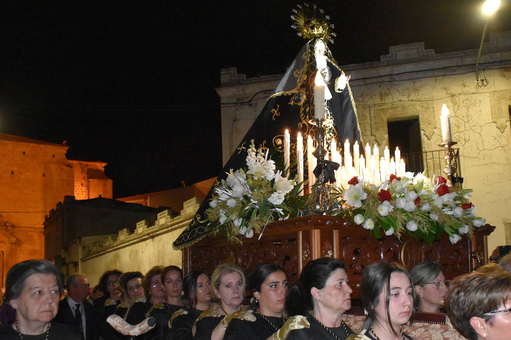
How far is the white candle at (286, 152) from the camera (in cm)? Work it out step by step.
Opposite edges: (286, 129), (286, 169)
Actual size ≈ 34.0 cm
Size in pixels = 169 - 129 = 40 px
Focal length ≈ 480 px
Distance = focal length × actual size / size in pixels = 480 × 34.0 / 40 = 408.0 cm
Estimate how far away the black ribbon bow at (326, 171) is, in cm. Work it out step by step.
Opposite edges: (313, 172), (335, 178)
Actual size ≈ 15.6 cm
Size in pixels = √((335 - 313)² + (178 - 172)²) = 23 px
Distance = focal length × actual size / size in pixels = 480 × 15.6 / 23 = 325.6 cm
